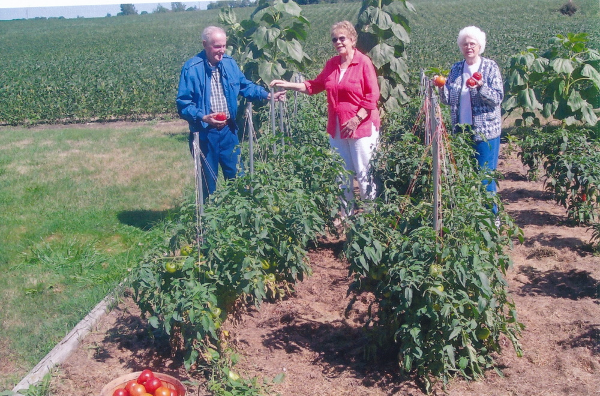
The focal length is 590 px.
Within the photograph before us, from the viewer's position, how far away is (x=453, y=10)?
50219 mm

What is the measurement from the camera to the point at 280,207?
391cm

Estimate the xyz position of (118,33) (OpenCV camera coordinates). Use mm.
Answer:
(-16258, -14753, 52781)

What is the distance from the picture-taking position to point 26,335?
12.9ft

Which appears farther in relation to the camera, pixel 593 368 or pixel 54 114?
pixel 54 114

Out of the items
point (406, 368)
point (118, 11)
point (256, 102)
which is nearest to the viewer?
point (406, 368)

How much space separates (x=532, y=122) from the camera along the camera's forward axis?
7.57m

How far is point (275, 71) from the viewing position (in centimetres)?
682

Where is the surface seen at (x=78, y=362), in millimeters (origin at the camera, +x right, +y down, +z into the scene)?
(-1344, 998, 3582)

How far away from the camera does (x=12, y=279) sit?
478cm

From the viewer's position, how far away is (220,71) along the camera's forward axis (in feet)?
16.3

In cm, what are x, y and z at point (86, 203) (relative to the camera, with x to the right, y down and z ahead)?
(-245, 7, 675)

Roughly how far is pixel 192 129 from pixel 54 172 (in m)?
3.97

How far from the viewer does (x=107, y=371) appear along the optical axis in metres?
3.50

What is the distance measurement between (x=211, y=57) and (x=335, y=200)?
1574 mm

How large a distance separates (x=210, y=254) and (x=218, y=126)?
6.06ft

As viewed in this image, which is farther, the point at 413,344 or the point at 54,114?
the point at 54,114

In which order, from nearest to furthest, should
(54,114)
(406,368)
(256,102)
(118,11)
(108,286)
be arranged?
(406,368) < (108,286) < (118,11) < (256,102) < (54,114)

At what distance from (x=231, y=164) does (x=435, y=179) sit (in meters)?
2.45

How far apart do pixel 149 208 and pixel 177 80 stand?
29.3 feet

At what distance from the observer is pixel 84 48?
38.6m

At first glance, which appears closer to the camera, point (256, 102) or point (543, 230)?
point (543, 230)

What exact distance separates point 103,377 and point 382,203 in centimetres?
192
